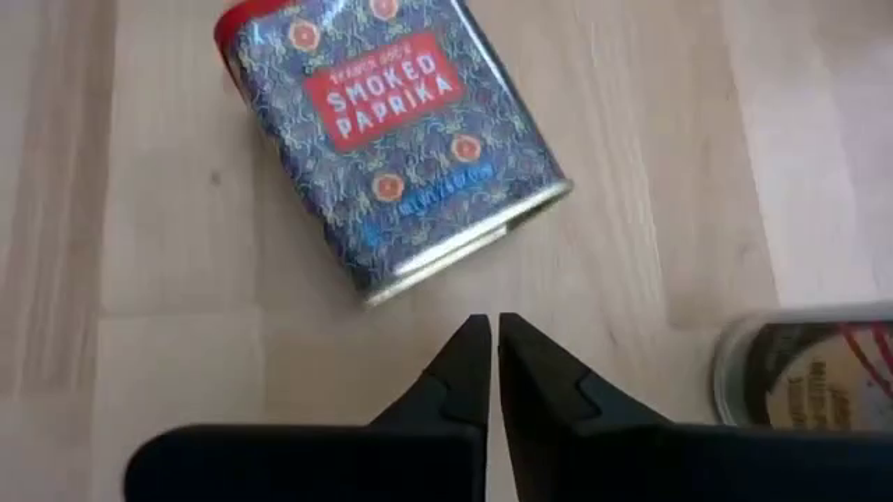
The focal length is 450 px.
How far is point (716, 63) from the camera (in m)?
0.190
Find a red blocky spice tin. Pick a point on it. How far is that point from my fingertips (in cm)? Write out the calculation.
Where the fingertips would meet: at (491, 330), depth ≈ 10.9 cm
Red blocky spice tin: at (370, 77), depth ≈ 11.3 cm
Ahead = object depth − fingertip depth = 11.3 − 10.9 = 0.4 cm
Right of the fingertips ≈ -3.0 cm
Down from the fingertips ≈ -6.3 cm
Total distance = √(ahead² + right² + down²) = √(0.4² + (-3.0)² + (-6.3)²) = 7.0 cm
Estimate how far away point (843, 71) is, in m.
0.200
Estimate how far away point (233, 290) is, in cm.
14.3
